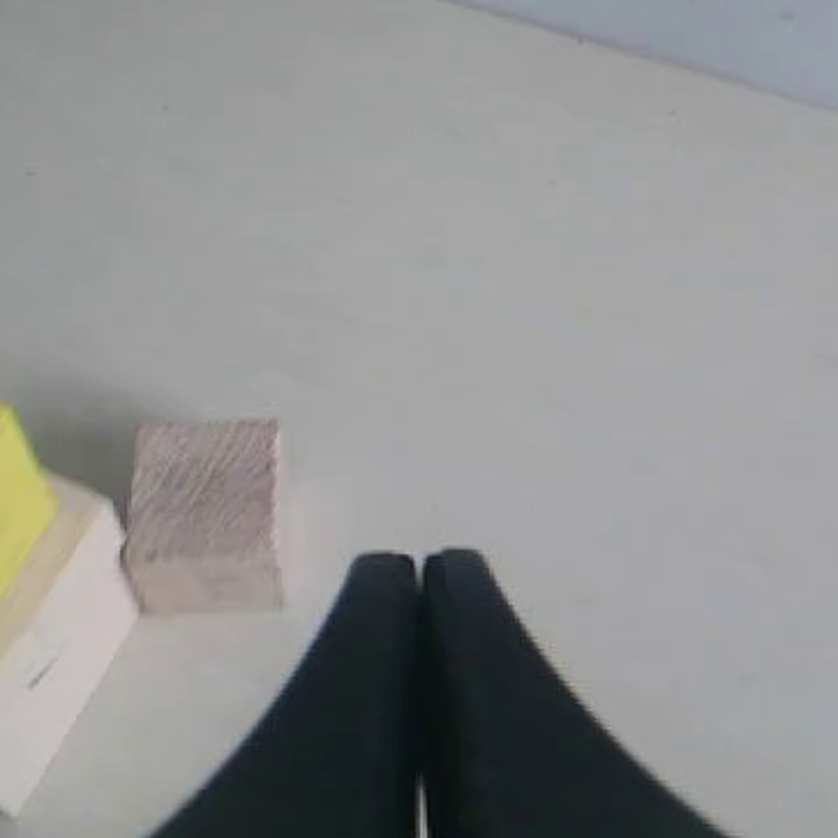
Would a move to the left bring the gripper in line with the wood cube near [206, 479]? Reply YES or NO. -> YES
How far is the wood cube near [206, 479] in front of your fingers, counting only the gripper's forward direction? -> 24.7 centimetres or so.
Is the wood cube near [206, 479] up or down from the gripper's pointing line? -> The gripper should go down.
